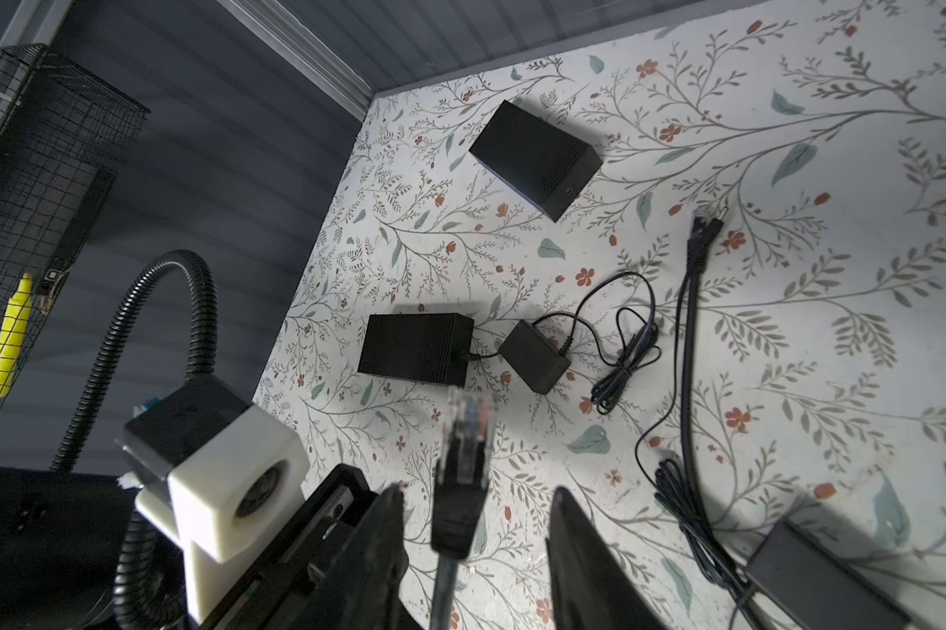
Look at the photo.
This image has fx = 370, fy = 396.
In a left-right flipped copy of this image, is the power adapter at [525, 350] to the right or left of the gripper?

left

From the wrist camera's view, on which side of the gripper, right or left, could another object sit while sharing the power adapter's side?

right

